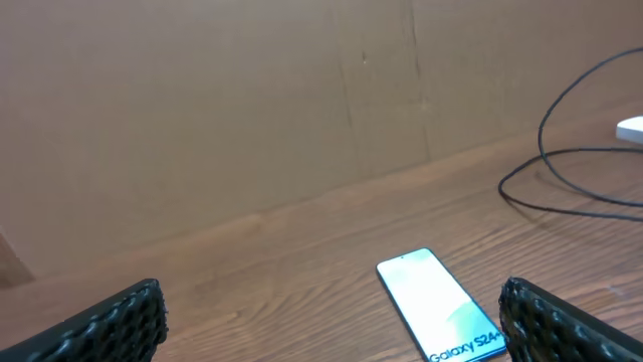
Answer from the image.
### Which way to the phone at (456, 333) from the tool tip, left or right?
Right.

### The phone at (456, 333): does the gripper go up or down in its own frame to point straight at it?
Down.

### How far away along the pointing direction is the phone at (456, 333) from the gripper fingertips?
144 millimetres.

